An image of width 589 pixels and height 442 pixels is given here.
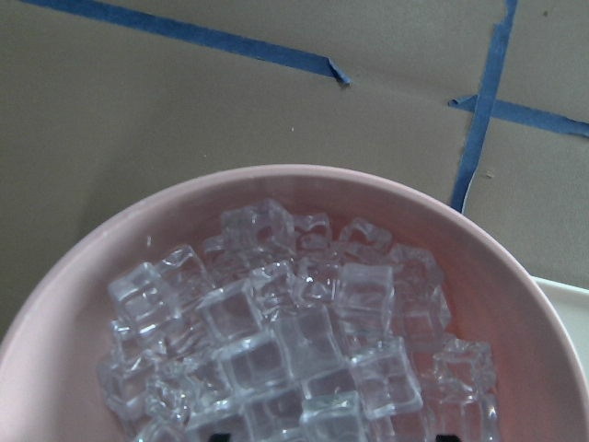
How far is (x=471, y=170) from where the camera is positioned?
0.781 ft

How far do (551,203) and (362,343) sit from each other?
14.7 cm

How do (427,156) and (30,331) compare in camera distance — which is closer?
(30,331)

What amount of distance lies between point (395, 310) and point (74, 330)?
0.414 feet

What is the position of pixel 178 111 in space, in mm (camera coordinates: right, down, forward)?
(-65, -59, 235)

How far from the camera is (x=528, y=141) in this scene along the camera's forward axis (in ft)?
0.782

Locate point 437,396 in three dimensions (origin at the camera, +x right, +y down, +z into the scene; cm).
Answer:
(5.9, 7.3, 17.6)

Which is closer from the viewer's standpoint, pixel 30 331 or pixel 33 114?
pixel 30 331

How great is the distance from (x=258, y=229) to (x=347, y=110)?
3.86 inches

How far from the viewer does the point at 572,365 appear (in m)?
0.137

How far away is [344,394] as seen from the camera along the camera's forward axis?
17.2 centimetres

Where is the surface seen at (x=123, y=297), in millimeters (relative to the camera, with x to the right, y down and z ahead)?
(-70, 32, 173)

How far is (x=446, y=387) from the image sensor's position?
0.176 m

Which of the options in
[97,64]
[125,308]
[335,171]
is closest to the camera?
[335,171]

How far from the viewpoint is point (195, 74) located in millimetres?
235

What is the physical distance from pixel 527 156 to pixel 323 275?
0.479ft

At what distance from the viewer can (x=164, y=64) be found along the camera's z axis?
234 millimetres

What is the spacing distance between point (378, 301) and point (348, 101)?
0.382 feet

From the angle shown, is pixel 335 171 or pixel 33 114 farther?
pixel 33 114

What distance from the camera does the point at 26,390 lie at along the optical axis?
146 mm

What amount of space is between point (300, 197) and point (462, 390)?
10.5 cm

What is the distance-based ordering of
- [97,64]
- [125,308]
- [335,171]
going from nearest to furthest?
[335,171] → [125,308] → [97,64]

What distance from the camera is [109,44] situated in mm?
234
